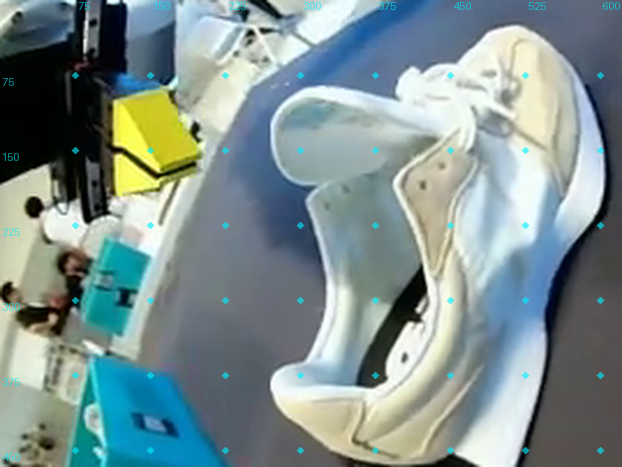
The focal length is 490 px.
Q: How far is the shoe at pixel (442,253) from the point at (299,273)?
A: About 31.1cm
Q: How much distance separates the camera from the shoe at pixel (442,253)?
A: About 19.8cm
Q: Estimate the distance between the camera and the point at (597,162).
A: About 22.9cm
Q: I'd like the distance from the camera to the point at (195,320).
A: About 74.3cm
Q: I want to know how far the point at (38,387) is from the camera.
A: About 603.3cm
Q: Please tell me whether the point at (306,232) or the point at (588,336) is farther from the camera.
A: The point at (306,232)
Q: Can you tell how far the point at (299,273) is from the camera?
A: About 50.0cm
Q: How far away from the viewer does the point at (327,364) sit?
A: About 24.1cm
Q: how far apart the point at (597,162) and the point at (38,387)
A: About 743.8cm
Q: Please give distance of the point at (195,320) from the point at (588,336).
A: About 62.7cm
